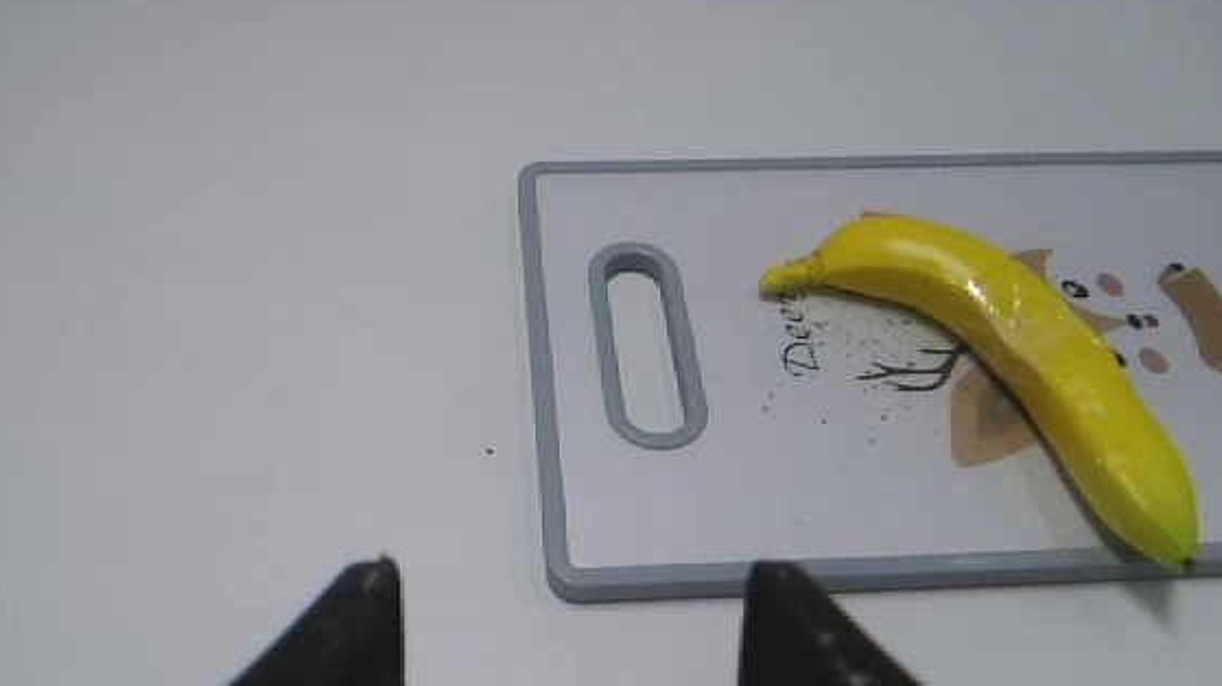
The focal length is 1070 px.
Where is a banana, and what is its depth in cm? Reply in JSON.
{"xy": [930, 267], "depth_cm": 44.9}
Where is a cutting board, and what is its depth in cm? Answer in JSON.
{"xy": [838, 438], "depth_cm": 42.6}
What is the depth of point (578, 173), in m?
0.526
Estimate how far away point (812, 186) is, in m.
0.524
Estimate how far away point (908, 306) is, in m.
0.472
